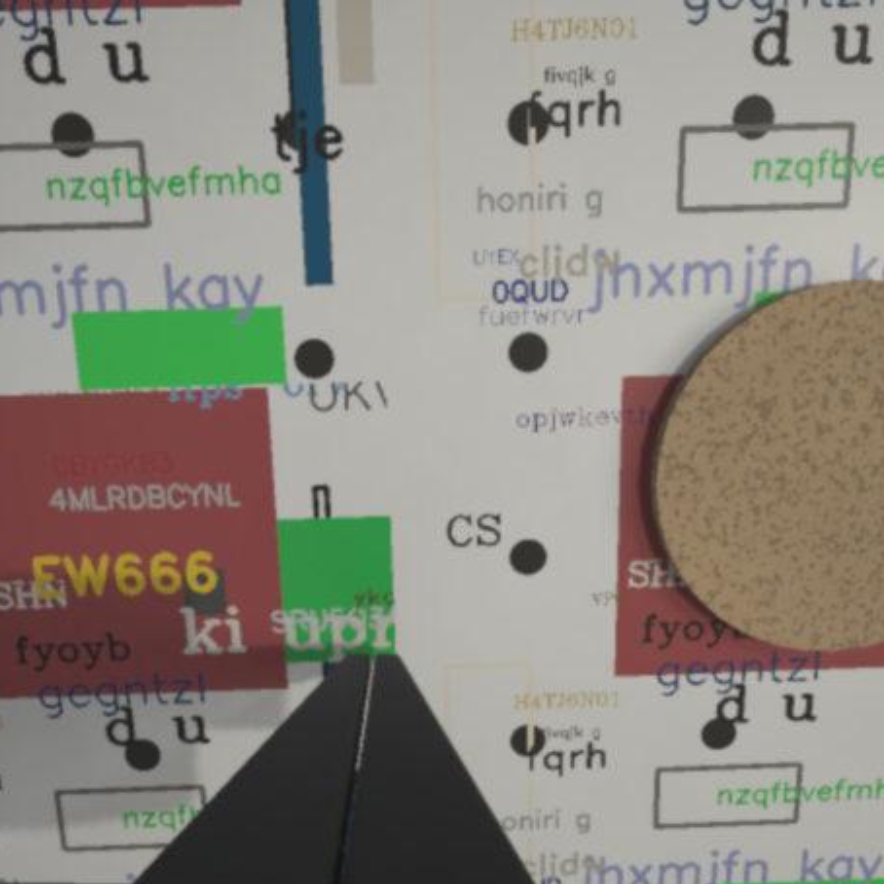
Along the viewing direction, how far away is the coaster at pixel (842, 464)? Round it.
Around 17 centimeters.
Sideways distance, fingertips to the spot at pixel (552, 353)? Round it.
It's 4 centimeters right.
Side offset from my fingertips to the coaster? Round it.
11 centimeters right, roughly.
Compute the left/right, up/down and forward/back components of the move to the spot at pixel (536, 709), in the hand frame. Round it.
4 centimeters right, 2 centimeters down and 1 centimeter forward, relative to the hand.
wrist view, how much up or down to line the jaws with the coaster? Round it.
Around 5 centimeters up, I think.
